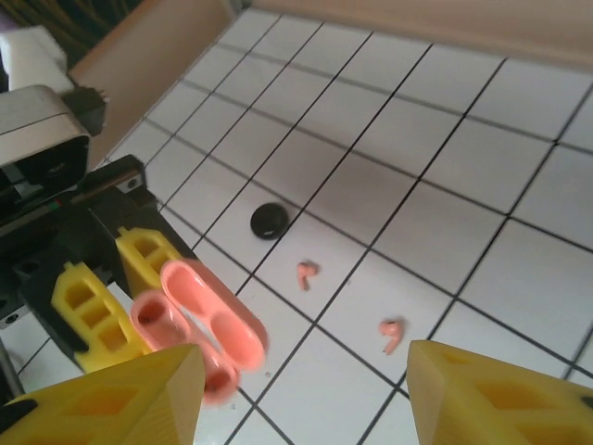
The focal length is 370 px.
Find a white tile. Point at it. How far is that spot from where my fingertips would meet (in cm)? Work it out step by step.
Where the fingertips would meet: pixel (304, 361), depth ~ 9.3 cm
White tile: pixel (332, 412), depth ~ 33.8 cm
Ahead = object depth - fingertip depth = 33.8 - 9.3 = 24.5 cm
Right of the fingertips ~ 3.1 cm
Down from the fingertips ~ 13.8 cm
Total distance = sqrt(ahead**2 + right**2 + down**2) = sqrt(24.5**2 + 3.1**2 + 13.8**2) = 28.3 cm
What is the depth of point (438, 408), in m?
0.07
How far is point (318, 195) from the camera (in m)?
0.46
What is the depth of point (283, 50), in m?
0.62
